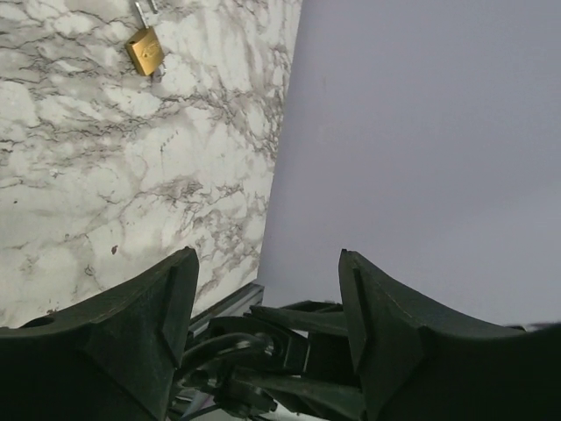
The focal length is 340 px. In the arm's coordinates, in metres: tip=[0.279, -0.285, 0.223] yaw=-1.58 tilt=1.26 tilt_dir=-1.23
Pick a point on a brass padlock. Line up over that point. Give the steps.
Brass padlock: at (145, 50)
Spot straight below the gripper: left of the image
Error right in the image: about 0.184 m
Error up in the image: about 0.062 m
Image right, in the arm's axes = (cos(yaw), sin(yaw)) = (cos(-1.58), sin(-1.58)) = (-0.009, -1.000)
Image up, in the arm's axes = (-sin(yaw), cos(yaw)) = (1.000, -0.009)
Move = error right * image right + error up * image up = 0.184 * (-0.009, -1.000) + 0.062 * (1.000, -0.009) = (0.060, -0.185) m
Target = tip + move = (0.279, -0.285) + (0.060, -0.185) = (0.339, -0.470) m
Distance to move = sqrt(0.060^2 + (-0.185)^2) = 0.194 m
Lined up already (within 0.02 m)? 0.194 >= 0.02, so no
